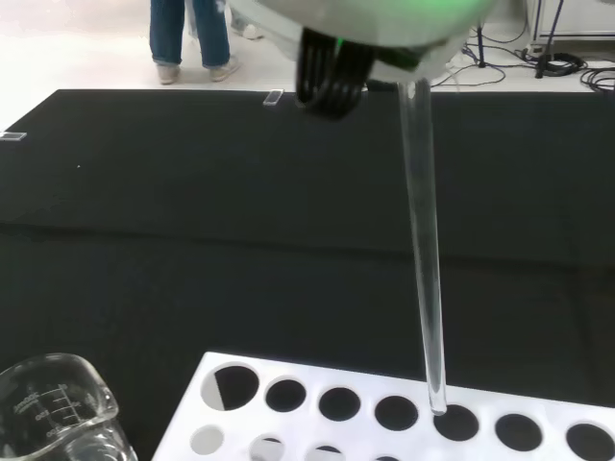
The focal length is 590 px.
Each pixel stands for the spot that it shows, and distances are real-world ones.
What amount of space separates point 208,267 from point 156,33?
89.23 inches

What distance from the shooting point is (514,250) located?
20.37 inches

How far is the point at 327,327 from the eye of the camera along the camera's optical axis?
0.465 meters

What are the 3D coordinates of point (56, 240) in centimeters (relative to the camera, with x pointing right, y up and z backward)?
(-25.3, -0.9, -58.9)

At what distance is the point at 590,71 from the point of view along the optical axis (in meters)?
2.562

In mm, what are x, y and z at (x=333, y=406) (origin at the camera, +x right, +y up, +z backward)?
(13, -93, -312)

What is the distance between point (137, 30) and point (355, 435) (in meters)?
3.450

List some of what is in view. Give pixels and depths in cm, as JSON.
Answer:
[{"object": "white rack", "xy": [384, 414], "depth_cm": 30.5}]

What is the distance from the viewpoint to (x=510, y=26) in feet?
9.930

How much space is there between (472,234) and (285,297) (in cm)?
18.2

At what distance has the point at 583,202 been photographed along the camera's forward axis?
56.4 cm

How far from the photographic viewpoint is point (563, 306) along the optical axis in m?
0.460

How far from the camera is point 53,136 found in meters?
0.773

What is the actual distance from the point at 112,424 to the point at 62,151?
1.606 feet

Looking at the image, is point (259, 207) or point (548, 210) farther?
point (259, 207)

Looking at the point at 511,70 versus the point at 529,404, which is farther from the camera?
the point at 511,70

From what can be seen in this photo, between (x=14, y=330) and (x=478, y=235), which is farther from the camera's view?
(x=478, y=235)

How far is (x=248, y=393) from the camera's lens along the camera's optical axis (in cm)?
32.7
